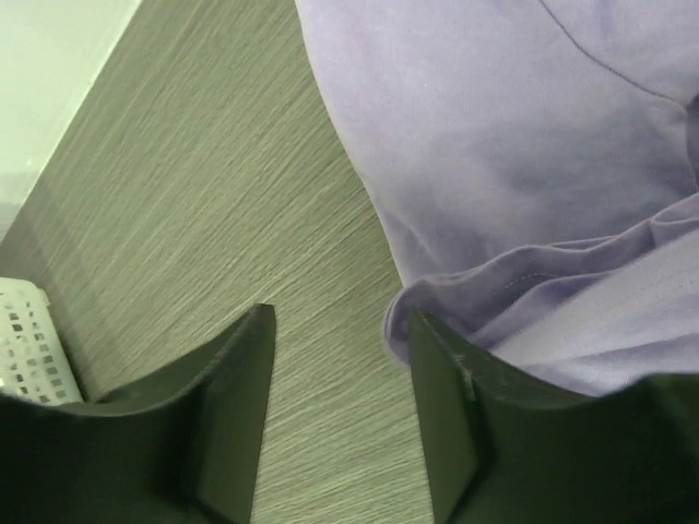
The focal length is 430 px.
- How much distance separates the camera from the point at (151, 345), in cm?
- It's about 31.7 centimetres away.
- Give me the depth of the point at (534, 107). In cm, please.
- Looks like 15.8 centimetres.
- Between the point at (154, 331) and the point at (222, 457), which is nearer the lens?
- The point at (222, 457), I think.
